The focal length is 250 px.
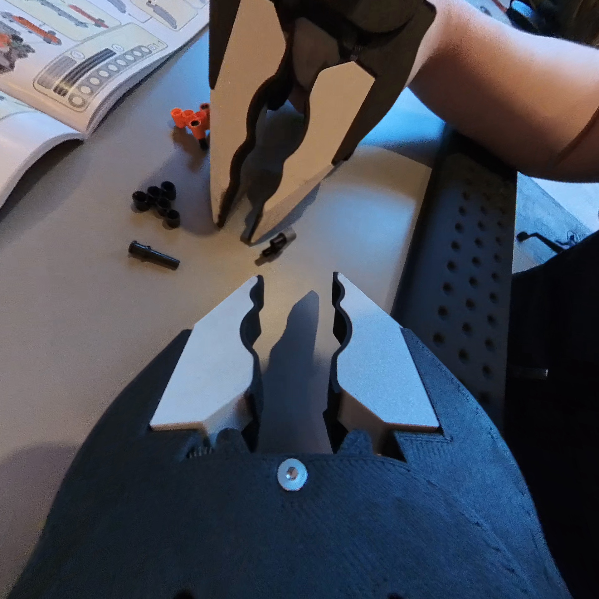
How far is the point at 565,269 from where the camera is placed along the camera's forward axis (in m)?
0.224

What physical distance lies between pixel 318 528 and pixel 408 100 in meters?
0.369

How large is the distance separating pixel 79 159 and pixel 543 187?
2.907m

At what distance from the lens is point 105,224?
13.3 centimetres

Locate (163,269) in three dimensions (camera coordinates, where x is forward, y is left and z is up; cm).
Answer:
(13.8, 7.5, 1.7)

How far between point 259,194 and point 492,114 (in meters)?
0.228

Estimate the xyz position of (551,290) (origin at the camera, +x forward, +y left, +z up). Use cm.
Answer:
(22.6, -22.6, 0.8)

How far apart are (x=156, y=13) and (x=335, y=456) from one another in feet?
0.954

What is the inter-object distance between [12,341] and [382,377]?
0.494 ft

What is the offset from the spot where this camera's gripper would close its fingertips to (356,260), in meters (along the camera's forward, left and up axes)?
(0.037, -0.044, 0.015)

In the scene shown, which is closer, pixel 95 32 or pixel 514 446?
pixel 95 32

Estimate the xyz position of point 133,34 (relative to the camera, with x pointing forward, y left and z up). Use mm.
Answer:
(165, 109, 174)

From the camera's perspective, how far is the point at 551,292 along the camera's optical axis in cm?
22.5

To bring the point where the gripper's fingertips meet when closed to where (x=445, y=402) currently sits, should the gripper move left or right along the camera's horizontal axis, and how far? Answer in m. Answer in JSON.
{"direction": "right", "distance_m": 0.040}

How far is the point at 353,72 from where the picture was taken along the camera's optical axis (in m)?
0.118

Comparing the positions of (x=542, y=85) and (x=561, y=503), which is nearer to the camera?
(x=561, y=503)

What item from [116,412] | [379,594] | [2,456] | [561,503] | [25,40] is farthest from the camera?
[561,503]

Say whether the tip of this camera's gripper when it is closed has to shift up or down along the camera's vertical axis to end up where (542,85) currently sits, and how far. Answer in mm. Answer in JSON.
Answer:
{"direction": "up", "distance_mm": 165}

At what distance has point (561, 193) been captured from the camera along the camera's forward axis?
2.054 m

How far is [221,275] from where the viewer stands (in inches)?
5.85

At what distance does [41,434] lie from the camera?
0.103 metres

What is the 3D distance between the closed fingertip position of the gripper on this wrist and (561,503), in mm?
244

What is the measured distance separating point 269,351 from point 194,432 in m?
0.085

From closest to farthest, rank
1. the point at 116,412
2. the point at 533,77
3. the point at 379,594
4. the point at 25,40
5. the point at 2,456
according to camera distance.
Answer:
the point at 379,594 < the point at 116,412 < the point at 2,456 < the point at 25,40 < the point at 533,77

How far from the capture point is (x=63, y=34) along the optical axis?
0.143m

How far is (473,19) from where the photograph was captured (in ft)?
0.605

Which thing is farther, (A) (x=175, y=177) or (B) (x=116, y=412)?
(A) (x=175, y=177)
